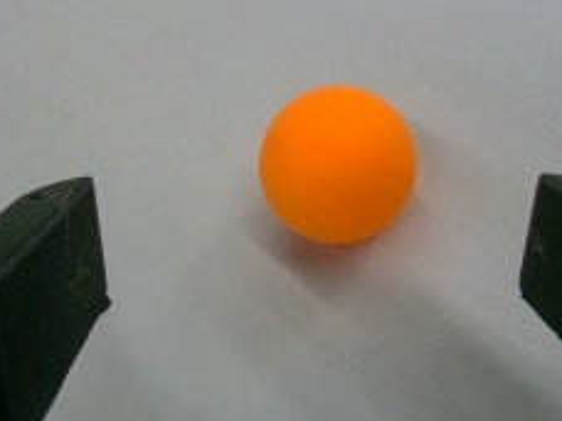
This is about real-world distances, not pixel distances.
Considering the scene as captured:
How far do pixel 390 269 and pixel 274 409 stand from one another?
4.6 cm

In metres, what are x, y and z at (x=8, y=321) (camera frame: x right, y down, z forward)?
(-0.036, 0.015, 0.069)

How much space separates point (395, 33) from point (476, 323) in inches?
4.08

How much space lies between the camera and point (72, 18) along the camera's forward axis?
0.775 feet

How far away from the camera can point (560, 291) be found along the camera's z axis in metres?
0.09

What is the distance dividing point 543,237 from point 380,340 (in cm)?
5.1

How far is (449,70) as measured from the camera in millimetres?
169

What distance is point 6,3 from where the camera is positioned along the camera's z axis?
0.848ft

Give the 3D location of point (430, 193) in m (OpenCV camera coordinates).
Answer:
(0.041, -0.005, 0.149)

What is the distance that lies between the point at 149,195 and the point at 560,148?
0.401ft

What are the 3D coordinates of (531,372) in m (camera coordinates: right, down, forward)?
(0.056, 0.037, 0.119)

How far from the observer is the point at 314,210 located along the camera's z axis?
127 millimetres

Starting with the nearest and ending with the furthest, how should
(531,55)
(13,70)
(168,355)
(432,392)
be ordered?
(432,392) → (168,355) → (531,55) → (13,70)

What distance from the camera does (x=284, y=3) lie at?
8.08 inches

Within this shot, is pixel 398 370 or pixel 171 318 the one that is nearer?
pixel 398 370

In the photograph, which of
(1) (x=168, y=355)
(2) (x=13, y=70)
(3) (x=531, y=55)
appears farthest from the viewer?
(2) (x=13, y=70)

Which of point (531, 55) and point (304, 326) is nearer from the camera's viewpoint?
point (304, 326)

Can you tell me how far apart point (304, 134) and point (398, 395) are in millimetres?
65

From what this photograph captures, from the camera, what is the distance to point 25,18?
24.7 cm

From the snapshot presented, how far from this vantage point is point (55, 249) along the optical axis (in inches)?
3.22

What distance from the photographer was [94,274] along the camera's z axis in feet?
0.32

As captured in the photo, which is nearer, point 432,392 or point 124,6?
point 432,392

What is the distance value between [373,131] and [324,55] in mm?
70
